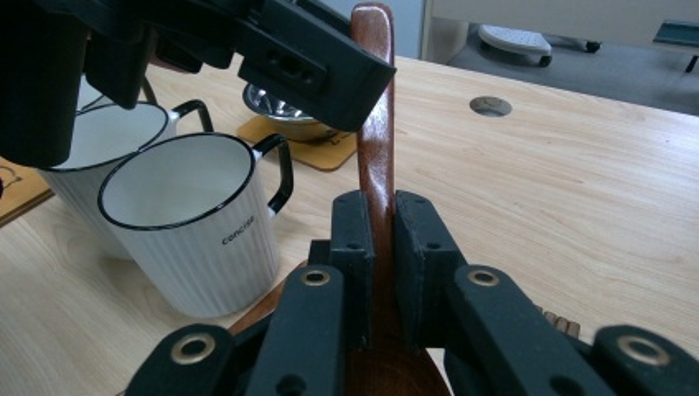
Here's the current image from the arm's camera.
Input: Would shoving the white mug rightward bring it closer to the middle of the picture?
Output: Yes.
Input: Turned upside down by a half turn, would the image show the white mug in its left half?
Output: No.
